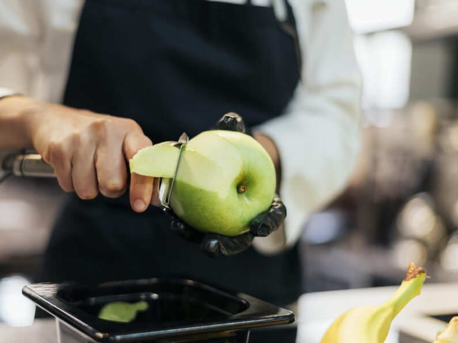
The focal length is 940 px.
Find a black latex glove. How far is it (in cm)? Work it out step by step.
Location: (255, 225)
Opposite edges: (225, 255), (240, 117)
Size in pixels = sqrt((240 - 225)**2 + (255 - 117)**2) = 139 px
Real size ~ 10.2 cm
Distance from the camera = focal length * real size / size in pixels = 940 * 10.2 / 139 = 69.0 cm
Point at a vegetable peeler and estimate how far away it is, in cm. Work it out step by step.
Location: (47, 170)
Opposite edges: (2, 165), (176, 172)
Size in pixels = sqrt((176 - 2)**2 + (172 - 165)**2) = 174 px
Real size ~ 14.1 cm
Distance from the camera = focal length * real size / size in pixels = 940 * 14.1 / 174 = 76.2 cm
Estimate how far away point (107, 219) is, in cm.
100.0
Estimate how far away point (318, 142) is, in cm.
103.3
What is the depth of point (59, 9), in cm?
96.9
